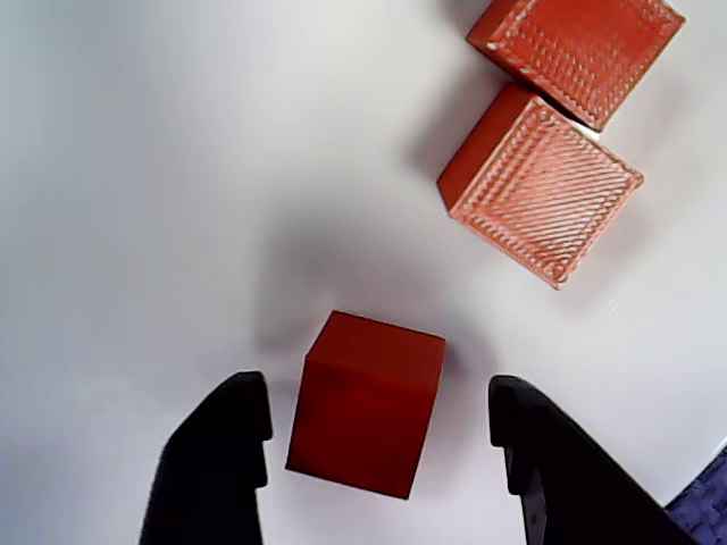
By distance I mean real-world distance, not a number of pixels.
Let me check the distance from the spot at x=357, y=444 to the spot at x=402, y=360.
=> 17 millimeters
What's the as-the-crow-flies distance from the spot at x=611, y=186 to the spot at x=297, y=453?
=> 69 millimeters
I need the actual distance from the spot at x=490, y=365 to the spot at x=587, y=187, not the on-screen one.
=> 45 millimeters
How far away from the viewer does the spot at x=402, y=360 sit?
=> 108 millimeters
